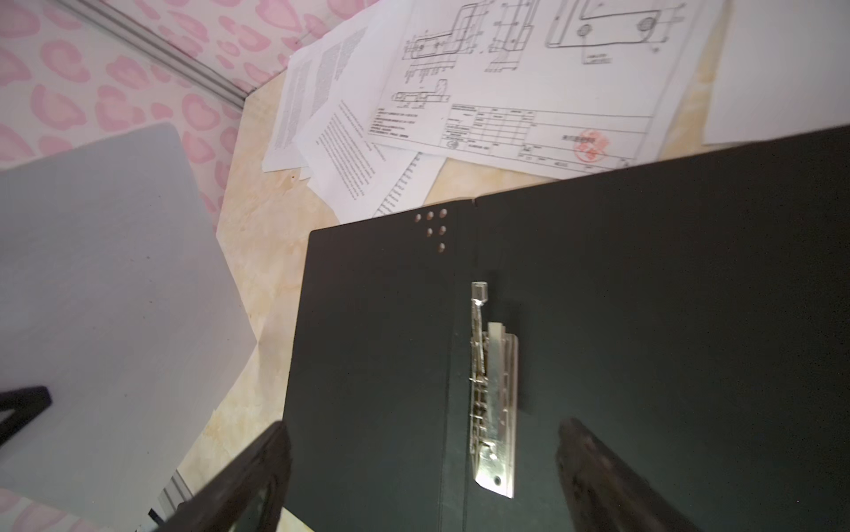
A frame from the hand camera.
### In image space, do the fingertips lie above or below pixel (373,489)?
above

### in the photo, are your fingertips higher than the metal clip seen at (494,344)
no

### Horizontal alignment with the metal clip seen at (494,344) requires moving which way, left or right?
right

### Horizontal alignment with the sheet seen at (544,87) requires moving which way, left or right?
right

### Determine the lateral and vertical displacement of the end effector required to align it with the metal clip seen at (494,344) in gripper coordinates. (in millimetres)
52 millimetres to the right / 51 millimetres down

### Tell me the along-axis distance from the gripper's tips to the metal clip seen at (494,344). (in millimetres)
about 100 millimetres

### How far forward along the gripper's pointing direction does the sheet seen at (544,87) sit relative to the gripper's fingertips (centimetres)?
about 20.8 centimetres

